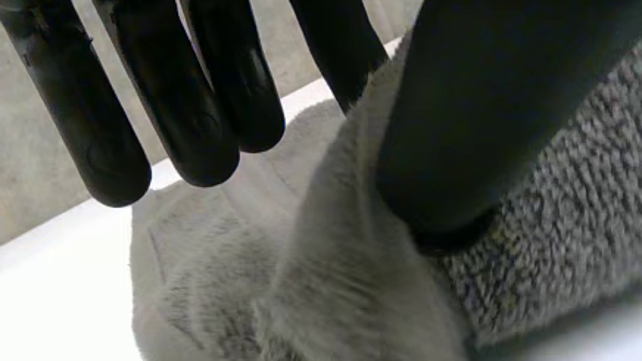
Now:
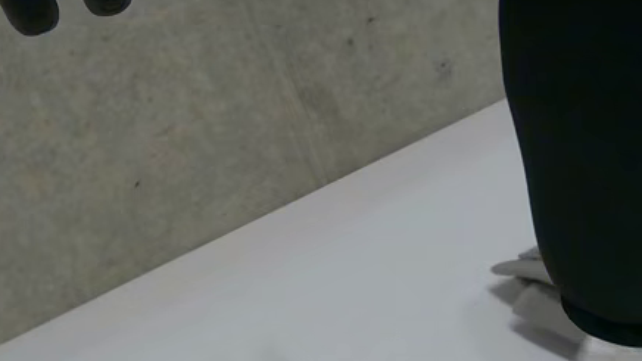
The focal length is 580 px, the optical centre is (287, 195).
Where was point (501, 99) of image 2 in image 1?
out of view
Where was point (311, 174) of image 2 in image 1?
[376, 28]
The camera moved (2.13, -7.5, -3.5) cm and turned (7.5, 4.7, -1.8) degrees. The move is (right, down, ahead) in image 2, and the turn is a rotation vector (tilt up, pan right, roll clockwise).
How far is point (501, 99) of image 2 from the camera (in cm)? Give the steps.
In image 1: out of view, so can't triangulate
Depth by eye ≈ 79.2 cm
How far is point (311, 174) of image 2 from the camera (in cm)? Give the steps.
In image 1: (376, 28)
Lens distortion: small
Without the rotation = (376, 28) rotated by (-7.5, -4.7, 1.8) degrees = (330, 111)
Shift in y = 111 - 174 = -63 px
Pixels from centre = 111 - 195 = -84 px
Depth = (focal length × move down - pixels from centre × move ahead) / shift = (580 × (-7.5) - (-84) × (-3.5)) / (-63) = (-4350 - 294) / (-63) = -4644 / (-63) = 73.7 cm
